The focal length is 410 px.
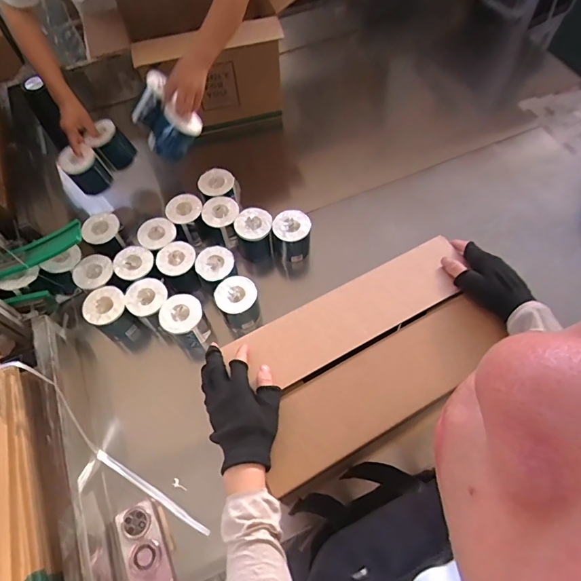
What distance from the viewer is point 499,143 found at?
5.025 ft

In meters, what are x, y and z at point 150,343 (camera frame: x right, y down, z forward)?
(-0.382, 0.145, 1.130)

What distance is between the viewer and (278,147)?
1.667 metres

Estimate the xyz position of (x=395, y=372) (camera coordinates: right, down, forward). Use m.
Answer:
(0.137, 0.107, 0.541)

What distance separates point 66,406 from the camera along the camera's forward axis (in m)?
0.853

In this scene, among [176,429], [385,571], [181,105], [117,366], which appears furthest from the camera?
[176,429]

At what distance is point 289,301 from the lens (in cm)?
127.9

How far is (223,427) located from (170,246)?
2.252ft

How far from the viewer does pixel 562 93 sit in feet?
5.686

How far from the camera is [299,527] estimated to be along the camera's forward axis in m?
0.703

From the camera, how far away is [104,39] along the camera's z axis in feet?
3.963

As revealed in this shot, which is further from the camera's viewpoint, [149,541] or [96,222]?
[96,222]

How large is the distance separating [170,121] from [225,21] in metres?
0.256

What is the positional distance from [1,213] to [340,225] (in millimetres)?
1049

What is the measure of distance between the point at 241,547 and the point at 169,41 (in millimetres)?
1073

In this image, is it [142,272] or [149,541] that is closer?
[149,541]

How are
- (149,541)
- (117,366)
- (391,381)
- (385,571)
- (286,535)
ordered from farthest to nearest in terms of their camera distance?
1. (117,366)
2. (149,541)
3. (286,535)
4. (391,381)
5. (385,571)

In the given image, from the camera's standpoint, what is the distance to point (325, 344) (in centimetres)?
55.0

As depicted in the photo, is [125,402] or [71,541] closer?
[71,541]

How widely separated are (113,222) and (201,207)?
9.38 inches

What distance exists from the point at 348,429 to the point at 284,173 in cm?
148.0

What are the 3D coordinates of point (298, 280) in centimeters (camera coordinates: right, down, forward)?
(2.6, -3.0, 126.1)

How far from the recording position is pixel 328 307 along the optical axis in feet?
1.888
